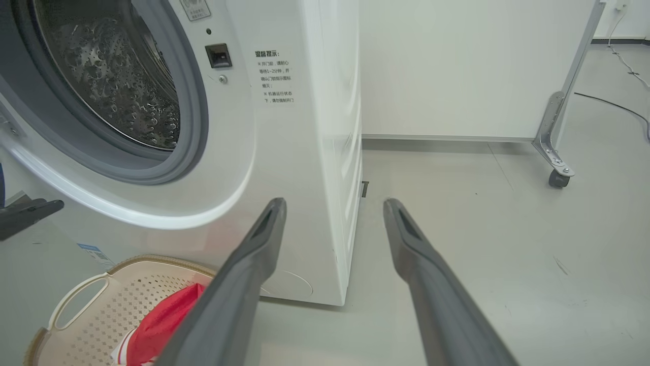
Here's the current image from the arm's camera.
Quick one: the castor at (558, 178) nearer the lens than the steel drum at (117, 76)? No
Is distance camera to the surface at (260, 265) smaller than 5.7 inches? Yes
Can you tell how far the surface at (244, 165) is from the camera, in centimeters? 29.0 centimeters
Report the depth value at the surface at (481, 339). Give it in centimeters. 5.2 centimeters
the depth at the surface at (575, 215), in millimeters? 574 millimeters
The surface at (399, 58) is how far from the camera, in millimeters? 679 millimeters
